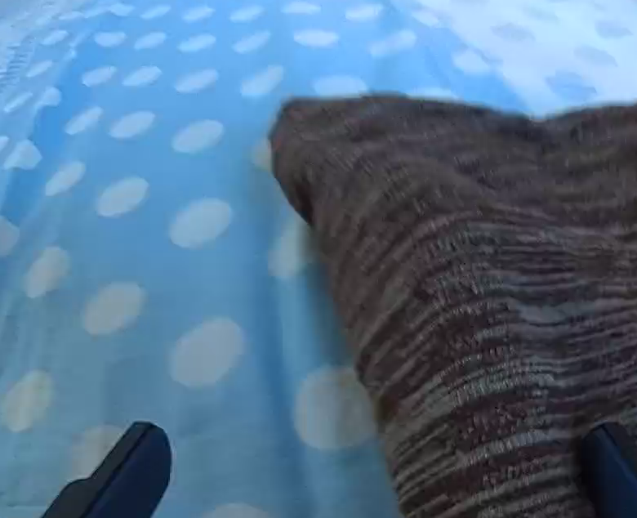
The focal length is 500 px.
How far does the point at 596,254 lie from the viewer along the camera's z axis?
0.437 ft

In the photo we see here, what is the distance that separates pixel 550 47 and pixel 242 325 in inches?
10.54

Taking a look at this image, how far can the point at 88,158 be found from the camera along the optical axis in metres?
0.284

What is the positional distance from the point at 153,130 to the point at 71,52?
0.236 metres

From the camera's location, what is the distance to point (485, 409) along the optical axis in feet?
0.313

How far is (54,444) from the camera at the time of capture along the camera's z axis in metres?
0.161

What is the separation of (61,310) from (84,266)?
2.5 centimetres

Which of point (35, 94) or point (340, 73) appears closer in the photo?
point (340, 73)

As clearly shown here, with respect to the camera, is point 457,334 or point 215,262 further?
point 215,262

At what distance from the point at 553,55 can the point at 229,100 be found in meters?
0.209

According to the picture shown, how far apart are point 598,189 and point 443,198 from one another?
0.235ft

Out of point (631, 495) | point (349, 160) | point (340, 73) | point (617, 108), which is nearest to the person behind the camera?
point (631, 495)

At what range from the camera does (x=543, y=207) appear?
14.8 cm

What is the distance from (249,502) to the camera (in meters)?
0.139

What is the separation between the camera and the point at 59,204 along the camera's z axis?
25.7 centimetres

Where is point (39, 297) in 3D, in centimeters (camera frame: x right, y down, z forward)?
(-13.4, 1.7, 21.2)

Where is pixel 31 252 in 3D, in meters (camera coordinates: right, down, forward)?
(-0.152, -0.005, 0.234)

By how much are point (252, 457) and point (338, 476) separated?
0.093ft

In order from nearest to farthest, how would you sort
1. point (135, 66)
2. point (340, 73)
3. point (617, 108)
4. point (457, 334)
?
1. point (457, 334)
2. point (617, 108)
3. point (340, 73)
4. point (135, 66)

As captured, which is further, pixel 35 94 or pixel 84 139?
pixel 35 94

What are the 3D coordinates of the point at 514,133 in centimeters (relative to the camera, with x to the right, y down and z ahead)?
(7.2, -4.8, 17.4)

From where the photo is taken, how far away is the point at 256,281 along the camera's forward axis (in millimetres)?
197

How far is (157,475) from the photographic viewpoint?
104 millimetres
